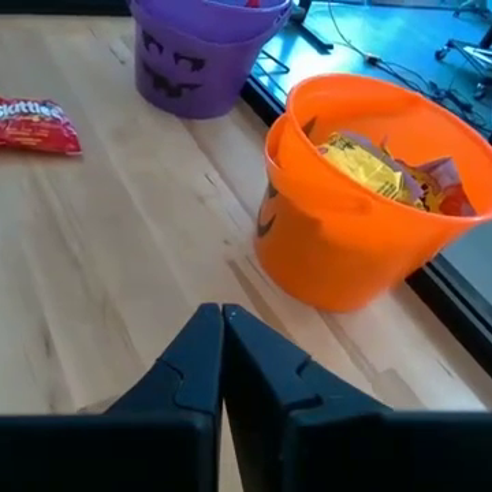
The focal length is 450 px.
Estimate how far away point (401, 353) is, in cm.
31.0
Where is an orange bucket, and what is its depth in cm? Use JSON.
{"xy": [343, 241], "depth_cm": 26.1}
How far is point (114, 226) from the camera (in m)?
0.330
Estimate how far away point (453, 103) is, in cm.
275.9
